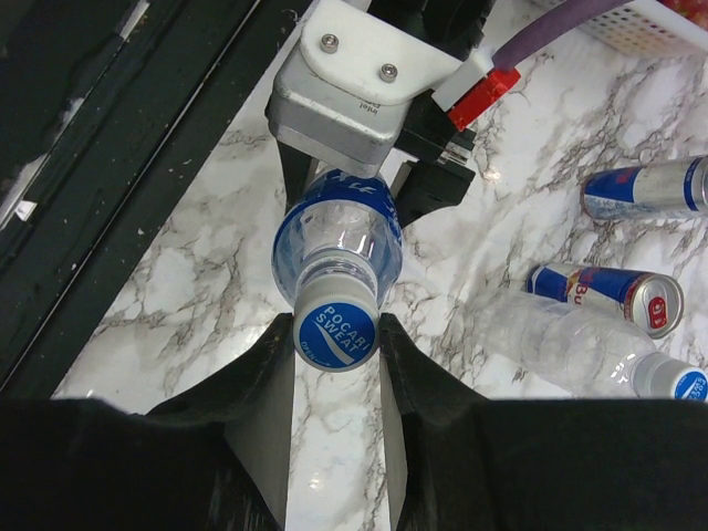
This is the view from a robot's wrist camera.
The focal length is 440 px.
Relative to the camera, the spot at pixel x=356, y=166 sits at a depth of 14.5 centimeters.
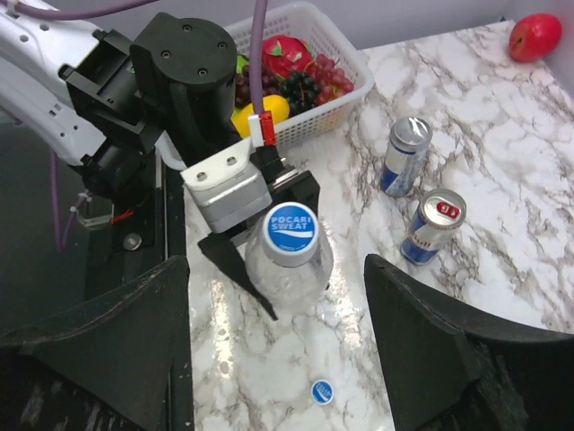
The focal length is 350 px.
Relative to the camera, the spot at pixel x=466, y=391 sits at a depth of 6.4 centimeters.
